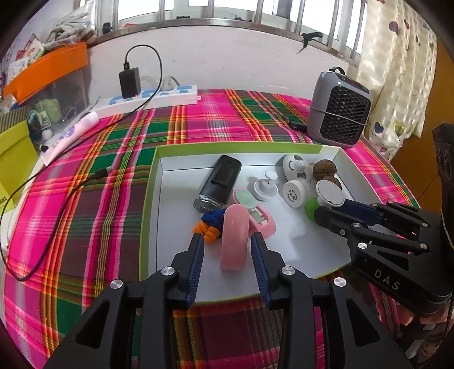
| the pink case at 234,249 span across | 0.018 m |
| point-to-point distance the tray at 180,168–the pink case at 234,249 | 0.114 m |
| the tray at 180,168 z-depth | 0.189 m |
